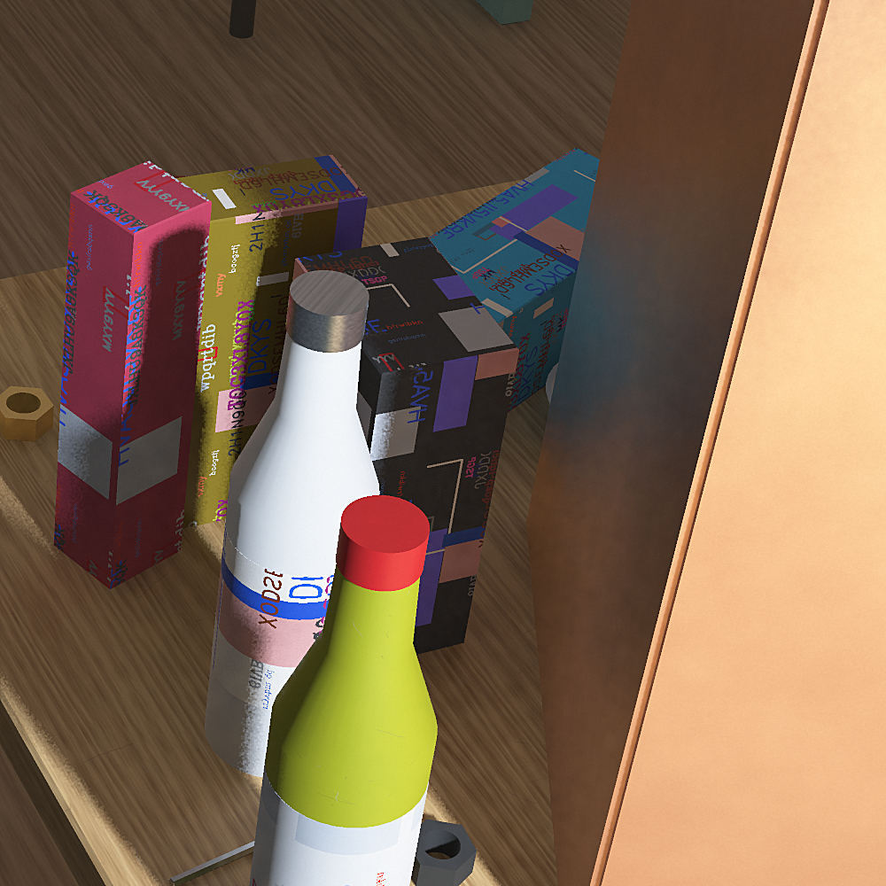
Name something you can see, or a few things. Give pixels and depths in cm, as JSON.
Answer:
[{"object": "nut", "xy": [448, 845], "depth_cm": 100.8}]

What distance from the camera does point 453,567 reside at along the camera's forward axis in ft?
3.54

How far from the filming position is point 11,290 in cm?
128.5

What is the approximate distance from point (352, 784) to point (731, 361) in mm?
202

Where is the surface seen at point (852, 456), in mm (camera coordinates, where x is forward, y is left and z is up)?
(803, -135, -5)

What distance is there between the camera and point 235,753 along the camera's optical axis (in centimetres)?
102.9

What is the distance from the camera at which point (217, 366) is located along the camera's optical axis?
109.8 centimetres

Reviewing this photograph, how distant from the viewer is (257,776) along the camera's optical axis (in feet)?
3.39

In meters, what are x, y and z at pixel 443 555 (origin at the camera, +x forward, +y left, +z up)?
(1.070, 0.000, -0.049)

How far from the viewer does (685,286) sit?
0.85m

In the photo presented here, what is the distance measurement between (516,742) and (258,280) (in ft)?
0.77

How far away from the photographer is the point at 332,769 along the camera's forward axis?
0.84 m

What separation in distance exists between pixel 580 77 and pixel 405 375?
1.86 m

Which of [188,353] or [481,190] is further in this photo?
[481,190]

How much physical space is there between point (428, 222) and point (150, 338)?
1.254 ft

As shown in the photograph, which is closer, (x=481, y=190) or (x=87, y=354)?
(x=87, y=354)

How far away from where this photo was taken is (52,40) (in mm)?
2708

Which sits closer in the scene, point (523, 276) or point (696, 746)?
point (696, 746)
